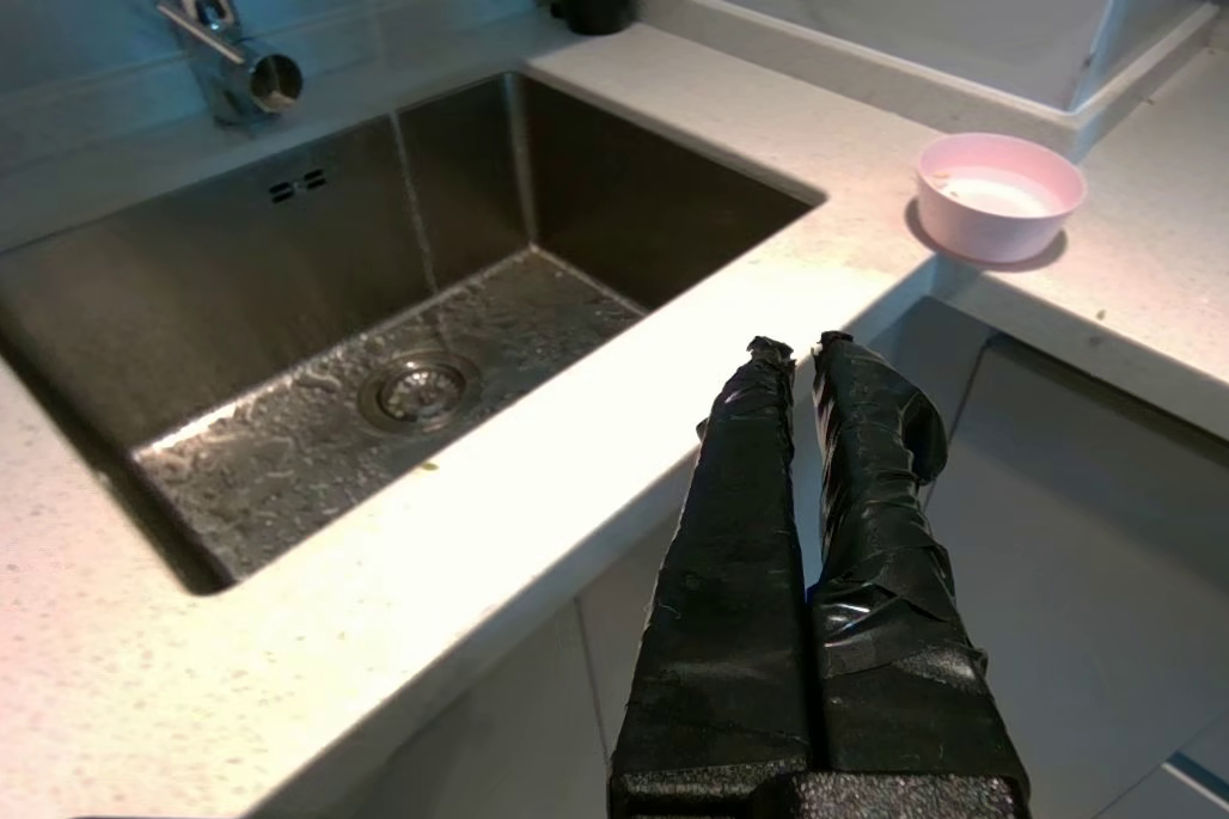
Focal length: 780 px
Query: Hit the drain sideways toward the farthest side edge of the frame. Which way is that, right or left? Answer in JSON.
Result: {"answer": "right"}
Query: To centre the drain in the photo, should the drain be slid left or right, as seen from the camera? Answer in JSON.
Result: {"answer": "right"}
